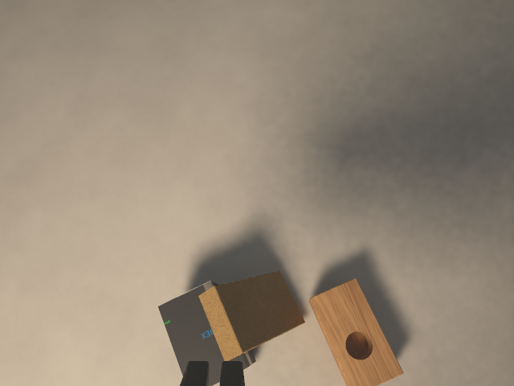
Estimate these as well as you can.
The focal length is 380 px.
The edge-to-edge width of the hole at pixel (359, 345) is 1.7 centimeters.
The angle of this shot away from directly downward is 20°.
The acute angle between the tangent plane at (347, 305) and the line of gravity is 90°.
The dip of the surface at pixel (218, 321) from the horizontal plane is 32°.
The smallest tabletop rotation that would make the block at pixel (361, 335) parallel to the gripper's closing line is 67°.
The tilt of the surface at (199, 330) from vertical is 90°.
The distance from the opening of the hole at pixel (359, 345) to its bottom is 1.9 centimeters.
